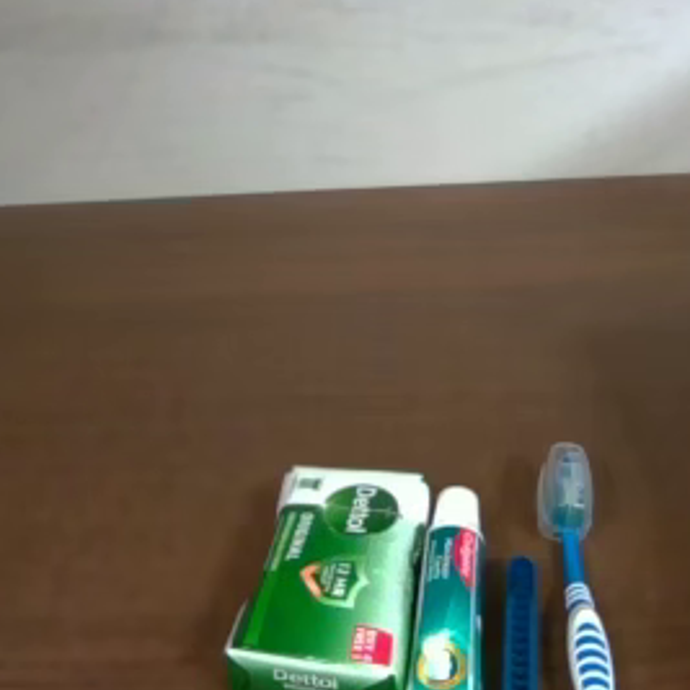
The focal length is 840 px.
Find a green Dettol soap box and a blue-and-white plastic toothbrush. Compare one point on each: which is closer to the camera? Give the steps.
Green Dettol soap box: pixel (319, 644), depth ≈ 26.1 cm
Blue-and-white plastic toothbrush: pixel (567, 476), depth ≈ 32.5 cm
Depths: 26.1 < 32.5
Closer: green Dettol soap box
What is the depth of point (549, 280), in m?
0.502
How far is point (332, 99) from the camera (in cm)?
60.0
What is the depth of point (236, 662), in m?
0.265
